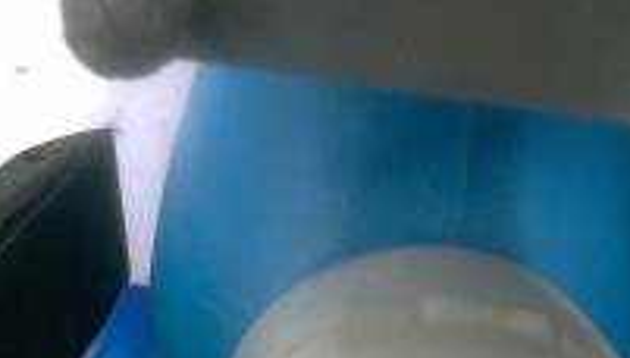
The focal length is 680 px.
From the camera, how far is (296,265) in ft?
0.263

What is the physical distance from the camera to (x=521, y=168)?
0.252 ft

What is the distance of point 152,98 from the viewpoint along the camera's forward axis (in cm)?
31.4

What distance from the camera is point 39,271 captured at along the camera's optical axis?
8.2 centimetres

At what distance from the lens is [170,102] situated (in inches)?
12.35

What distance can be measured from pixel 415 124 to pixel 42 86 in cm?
27.7

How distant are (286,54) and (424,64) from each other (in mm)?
11

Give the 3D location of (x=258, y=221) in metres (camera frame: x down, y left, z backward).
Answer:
(0.005, 0.007, -0.083)

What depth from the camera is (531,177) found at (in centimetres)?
7.7

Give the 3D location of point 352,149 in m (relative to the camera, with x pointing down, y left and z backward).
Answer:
(-0.004, -0.004, -0.078)

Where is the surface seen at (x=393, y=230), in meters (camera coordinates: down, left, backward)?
(0.006, -0.009, -0.077)

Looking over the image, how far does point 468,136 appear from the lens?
0.076 metres

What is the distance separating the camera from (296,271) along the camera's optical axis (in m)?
0.080

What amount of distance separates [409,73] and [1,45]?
301 mm

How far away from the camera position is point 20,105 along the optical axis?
31.8 centimetres
